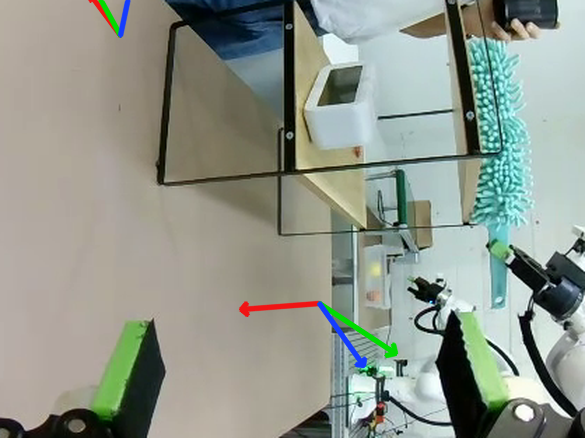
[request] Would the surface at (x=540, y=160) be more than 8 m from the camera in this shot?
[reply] No
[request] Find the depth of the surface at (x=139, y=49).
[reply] Around 0.516 m
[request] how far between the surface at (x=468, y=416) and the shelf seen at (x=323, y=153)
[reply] Around 0.479 m
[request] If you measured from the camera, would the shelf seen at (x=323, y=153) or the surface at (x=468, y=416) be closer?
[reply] The surface at (x=468, y=416)
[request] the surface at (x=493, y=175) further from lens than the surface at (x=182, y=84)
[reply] Yes
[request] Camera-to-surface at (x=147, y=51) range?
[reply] Around 0.532 m
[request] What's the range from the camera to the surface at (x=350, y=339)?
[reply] Around 2.214 m
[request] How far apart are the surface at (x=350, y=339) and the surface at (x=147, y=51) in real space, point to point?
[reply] Around 1.881 m
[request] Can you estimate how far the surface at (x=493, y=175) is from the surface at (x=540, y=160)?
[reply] Around 3.147 m
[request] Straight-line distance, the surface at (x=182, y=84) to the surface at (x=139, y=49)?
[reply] Around 0.096 m
